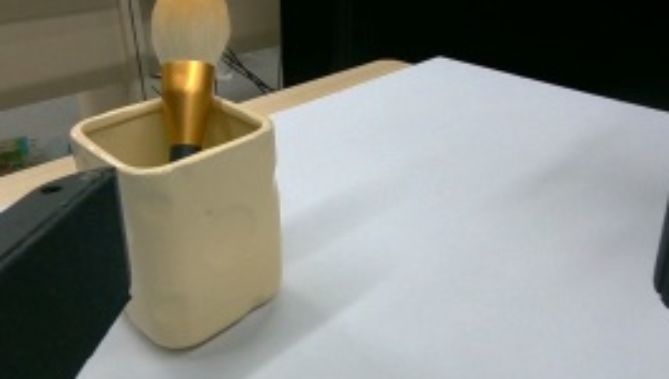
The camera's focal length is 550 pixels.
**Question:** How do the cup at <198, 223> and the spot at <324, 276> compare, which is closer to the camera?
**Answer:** The cup at <198, 223> sits closer.

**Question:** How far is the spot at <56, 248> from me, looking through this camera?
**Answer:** About 73 mm.

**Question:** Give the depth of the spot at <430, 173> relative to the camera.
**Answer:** Maybe 470 mm.

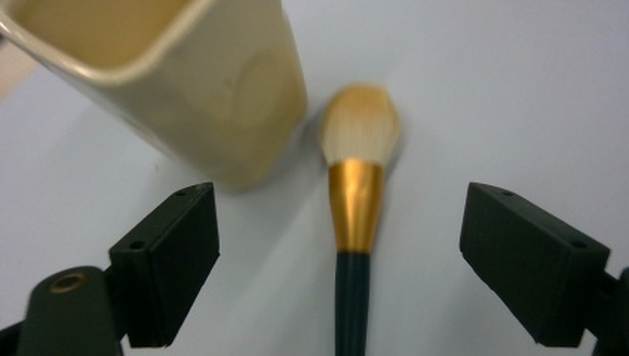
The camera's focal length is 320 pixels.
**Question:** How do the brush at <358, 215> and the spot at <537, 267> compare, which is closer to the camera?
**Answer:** The spot at <537, 267> sits closer.

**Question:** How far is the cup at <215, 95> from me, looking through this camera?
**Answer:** About 122 mm.

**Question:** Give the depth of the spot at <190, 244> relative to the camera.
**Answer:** Maybe 81 mm.

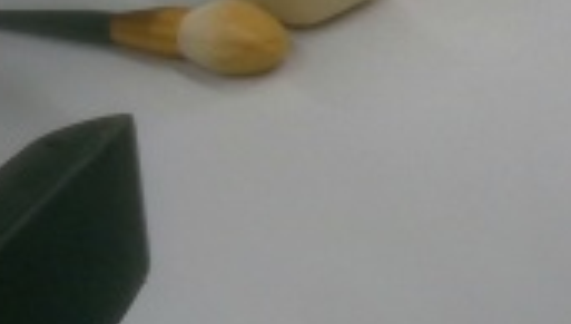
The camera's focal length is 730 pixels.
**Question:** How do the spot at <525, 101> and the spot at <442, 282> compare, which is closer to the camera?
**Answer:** The spot at <442, 282> sits closer.

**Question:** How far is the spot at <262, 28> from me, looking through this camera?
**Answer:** About 369 mm.

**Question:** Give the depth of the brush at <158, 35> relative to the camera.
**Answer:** Maybe 388 mm.

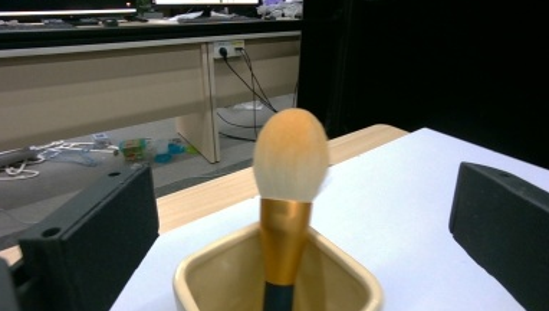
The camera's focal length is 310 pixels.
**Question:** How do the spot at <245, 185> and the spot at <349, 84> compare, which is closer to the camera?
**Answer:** The spot at <245, 185> sits closer.

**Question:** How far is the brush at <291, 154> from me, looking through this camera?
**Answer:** About 164 mm.

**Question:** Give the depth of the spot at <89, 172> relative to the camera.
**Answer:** Maybe 1741 mm.

